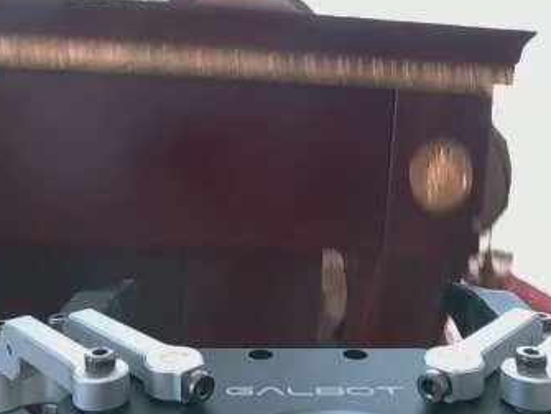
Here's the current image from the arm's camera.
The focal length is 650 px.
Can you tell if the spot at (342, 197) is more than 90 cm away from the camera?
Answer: No.
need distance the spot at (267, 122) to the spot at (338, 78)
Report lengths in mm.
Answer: Approximately 51 mm.
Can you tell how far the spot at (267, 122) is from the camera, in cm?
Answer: Approximately 39.8 cm.
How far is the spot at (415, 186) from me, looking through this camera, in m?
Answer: Approximately 0.414 m.
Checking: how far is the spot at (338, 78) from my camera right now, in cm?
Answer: Approximately 38.9 cm.
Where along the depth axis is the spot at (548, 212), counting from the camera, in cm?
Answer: Approximately 222.8 cm.
